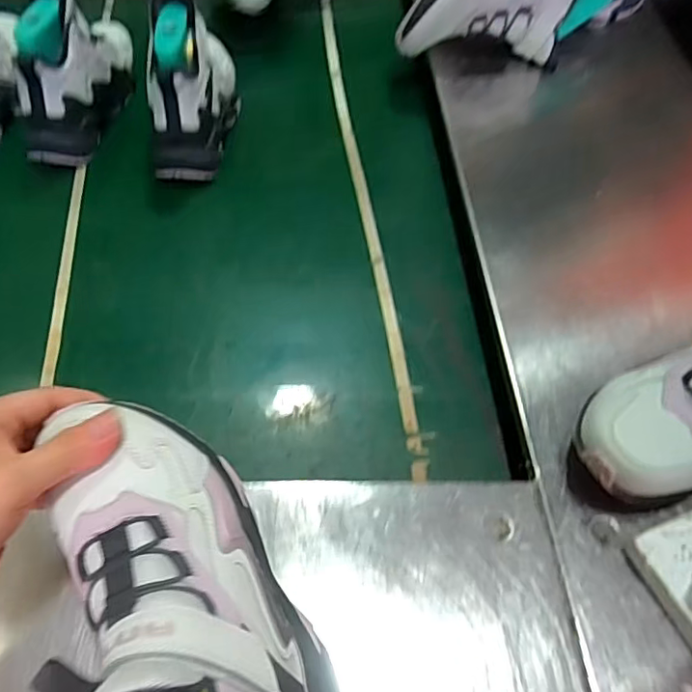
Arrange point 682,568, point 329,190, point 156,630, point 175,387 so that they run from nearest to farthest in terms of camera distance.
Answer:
point 156,630, point 682,568, point 175,387, point 329,190

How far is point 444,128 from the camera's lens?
2.230 feet

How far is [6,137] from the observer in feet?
2.158

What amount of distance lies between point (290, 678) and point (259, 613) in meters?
0.032

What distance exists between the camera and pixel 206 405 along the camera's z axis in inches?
18.47

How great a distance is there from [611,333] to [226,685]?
43.6cm

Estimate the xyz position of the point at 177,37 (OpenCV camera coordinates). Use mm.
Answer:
(-166, -287, 571)

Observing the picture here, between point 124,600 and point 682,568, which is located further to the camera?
point 682,568

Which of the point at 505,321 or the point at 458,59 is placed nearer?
the point at 505,321

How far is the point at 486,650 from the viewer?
354 millimetres

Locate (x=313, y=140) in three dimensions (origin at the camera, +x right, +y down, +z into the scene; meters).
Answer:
(-0.046, -0.233, 0.713)

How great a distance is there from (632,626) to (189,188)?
562 mm

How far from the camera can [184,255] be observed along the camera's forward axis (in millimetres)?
566

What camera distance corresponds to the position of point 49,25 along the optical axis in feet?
1.868

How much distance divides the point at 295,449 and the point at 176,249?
0.816 ft

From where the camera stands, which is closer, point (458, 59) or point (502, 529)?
point (502, 529)

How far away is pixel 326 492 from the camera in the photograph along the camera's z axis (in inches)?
15.98

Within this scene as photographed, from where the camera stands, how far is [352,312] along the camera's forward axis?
556 mm

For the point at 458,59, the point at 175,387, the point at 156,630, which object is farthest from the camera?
the point at 458,59

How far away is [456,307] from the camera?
57.4 centimetres

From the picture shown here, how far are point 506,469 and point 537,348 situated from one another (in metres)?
0.104

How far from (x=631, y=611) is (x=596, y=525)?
57 millimetres

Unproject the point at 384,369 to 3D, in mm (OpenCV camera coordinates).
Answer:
(30, 25, 519)
